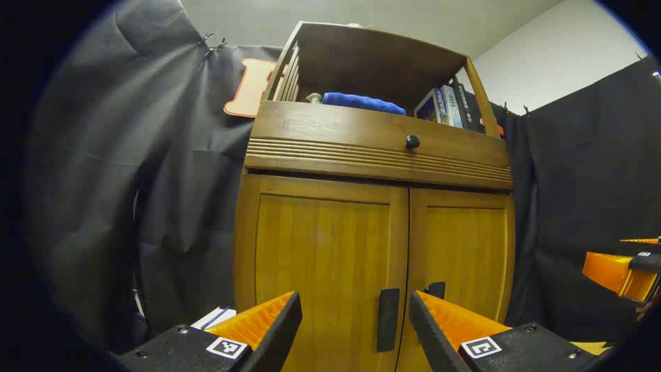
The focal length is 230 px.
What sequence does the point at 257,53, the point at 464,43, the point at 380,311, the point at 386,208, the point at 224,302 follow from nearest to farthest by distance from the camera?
the point at 380,311 → the point at 386,208 → the point at 224,302 → the point at 257,53 → the point at 464,43

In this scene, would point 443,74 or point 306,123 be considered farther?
point 443,74

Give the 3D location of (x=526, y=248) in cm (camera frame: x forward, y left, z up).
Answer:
(78.3, -99.9, -36.7)

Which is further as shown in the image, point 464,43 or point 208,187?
point 464,43

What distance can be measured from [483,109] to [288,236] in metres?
0.595

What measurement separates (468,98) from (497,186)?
14.40 inches

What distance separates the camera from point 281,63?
0.433 m

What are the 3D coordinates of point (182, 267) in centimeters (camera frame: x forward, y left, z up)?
(56.2, 48.5, -28.9)

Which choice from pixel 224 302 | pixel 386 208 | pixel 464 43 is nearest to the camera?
pixel 386 208

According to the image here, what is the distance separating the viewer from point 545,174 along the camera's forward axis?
30.19 inches

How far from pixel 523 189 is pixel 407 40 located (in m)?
0.994

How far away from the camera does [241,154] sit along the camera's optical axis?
28.06 inches

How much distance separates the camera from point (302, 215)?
1.081 feet

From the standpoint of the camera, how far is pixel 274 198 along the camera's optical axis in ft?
1.084

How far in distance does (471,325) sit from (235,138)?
798mm

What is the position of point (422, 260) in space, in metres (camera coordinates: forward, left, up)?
(0.327, -0.148, -0.139)

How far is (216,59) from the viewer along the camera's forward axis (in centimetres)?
72.6

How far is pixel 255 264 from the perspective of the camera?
30.2cm

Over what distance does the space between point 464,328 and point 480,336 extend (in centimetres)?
1.3

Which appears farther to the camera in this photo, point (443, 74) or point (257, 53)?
point (257, 53)

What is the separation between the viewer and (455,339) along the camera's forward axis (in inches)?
2.74

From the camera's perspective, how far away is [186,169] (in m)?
0.627

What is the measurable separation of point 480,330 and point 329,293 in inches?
10.43
